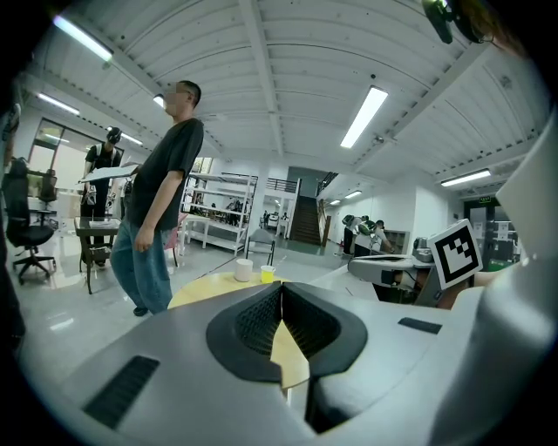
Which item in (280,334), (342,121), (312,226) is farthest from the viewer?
(312,226)

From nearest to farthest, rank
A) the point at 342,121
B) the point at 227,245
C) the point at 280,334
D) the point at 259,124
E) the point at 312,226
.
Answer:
the point at 280,334 < the point at 342,121 < the point at 259,124 < the point at 227,245 < the point at 312,226

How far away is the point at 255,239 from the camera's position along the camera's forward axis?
2.57m

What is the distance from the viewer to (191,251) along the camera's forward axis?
8.401 feet

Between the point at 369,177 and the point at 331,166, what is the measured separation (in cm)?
115.8

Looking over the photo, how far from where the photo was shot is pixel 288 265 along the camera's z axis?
10.140 ft

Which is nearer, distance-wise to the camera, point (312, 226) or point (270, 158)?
point (270, 158)

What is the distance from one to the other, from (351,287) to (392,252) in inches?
61.26

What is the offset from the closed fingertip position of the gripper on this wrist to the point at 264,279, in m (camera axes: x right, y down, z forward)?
(-0.087, 0.240, 0.521)

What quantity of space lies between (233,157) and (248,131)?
114.2 centimetres

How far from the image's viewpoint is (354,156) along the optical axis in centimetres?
289.2

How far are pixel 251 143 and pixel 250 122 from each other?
918 mm

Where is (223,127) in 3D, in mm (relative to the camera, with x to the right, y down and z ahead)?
(-1341, -2223, 2600)

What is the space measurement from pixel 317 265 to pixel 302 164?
2.85 meters

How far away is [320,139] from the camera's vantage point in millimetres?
2589

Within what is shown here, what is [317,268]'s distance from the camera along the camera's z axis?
10.505ft

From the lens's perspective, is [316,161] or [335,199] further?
[335,199]

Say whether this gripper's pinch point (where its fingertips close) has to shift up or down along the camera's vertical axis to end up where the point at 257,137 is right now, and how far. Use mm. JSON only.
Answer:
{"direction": "up", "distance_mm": 2143}

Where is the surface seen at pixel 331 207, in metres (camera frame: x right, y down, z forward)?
(2.181, -0.572, 5.372)

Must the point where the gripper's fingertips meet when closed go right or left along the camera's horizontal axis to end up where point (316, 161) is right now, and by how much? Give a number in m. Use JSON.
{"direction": "right", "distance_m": 0.985}

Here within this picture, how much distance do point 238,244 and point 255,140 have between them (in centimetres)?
269.1

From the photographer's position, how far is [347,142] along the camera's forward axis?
187.6cm

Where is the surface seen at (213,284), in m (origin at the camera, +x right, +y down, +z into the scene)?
(-0.298, 0.282, 0.517)

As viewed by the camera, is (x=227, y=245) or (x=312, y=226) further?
(x=312, y=226)

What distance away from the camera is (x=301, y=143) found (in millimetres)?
2908

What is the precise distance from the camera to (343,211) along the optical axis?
5.20m

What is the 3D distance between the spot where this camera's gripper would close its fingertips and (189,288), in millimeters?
540
